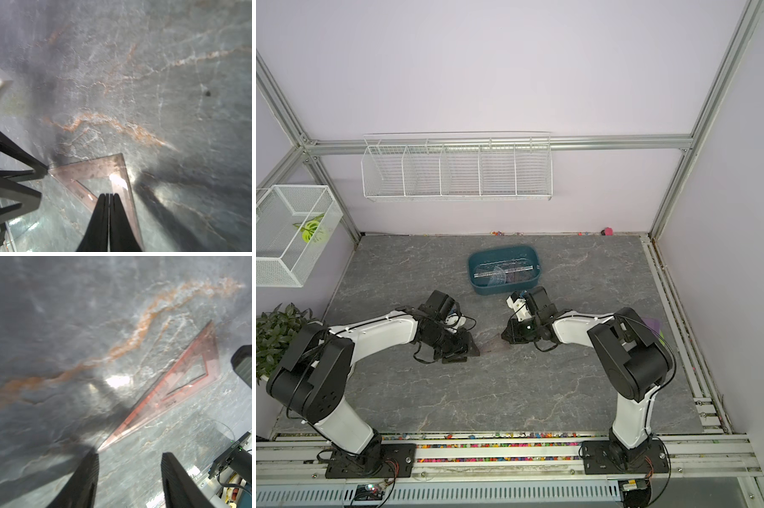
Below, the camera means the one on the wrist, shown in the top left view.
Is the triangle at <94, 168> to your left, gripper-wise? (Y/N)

Y.

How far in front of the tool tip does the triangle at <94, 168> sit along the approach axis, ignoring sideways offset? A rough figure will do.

Around 0.04 m.

